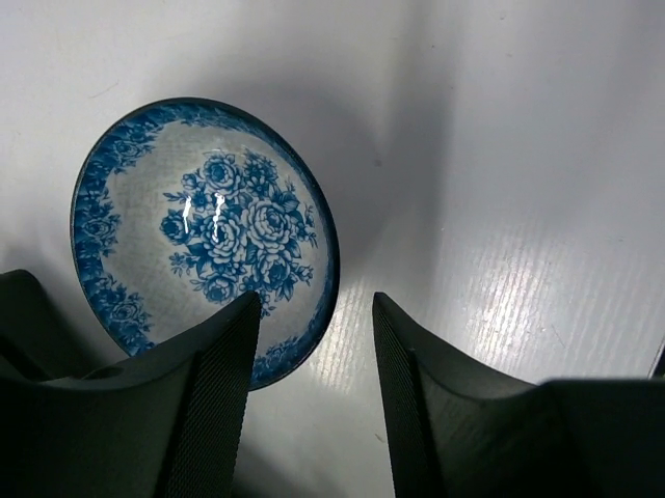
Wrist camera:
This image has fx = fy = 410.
Pixel (470, 138) is at a depth of 17.6 cm.
Of pixel (292, 445) and pixel (117, 271), the one in front from the camera's view is pixel (117, 271).
The actual distance between pixel (325, 410) and pixel (287, 438) is close to 3.3 cm.
Of pixel (325, 410) and pixel (534, 277), the one farther from the camera is pixel (325, 410).
